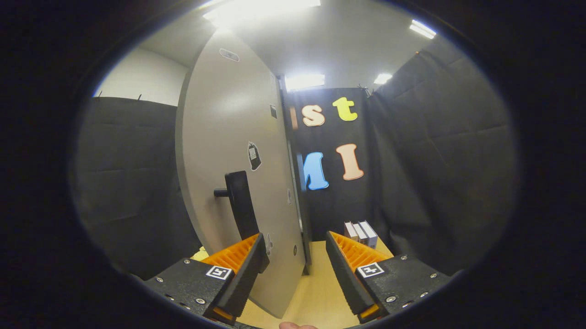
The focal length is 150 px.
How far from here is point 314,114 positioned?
112.1 cm

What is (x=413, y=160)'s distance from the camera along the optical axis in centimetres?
74.7

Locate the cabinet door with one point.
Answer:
[229,151]

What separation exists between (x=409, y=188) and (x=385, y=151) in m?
0.389

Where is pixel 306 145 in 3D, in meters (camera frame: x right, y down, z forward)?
(0.069, -0.214, 1.101)

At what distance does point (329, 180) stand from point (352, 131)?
1.613 feet

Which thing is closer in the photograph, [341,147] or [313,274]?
[313,274]

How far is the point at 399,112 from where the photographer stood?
792 mm

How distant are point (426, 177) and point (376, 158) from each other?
1.638ft

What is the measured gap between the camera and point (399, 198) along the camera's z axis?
87.2cm

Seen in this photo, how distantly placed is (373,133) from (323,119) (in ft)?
1.445

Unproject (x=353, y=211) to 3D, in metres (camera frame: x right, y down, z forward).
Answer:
(0.433, 0.370, 1.075)

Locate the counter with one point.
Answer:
[316, 292]

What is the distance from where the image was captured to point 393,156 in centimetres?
94.3

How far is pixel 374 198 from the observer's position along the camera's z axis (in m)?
1.070

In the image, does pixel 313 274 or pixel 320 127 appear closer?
pixel 313 274

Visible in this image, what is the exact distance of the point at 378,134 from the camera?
107.5cm

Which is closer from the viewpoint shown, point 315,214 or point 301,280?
point 301,280

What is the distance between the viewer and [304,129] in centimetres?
111.0

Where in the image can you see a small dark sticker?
(254,156)
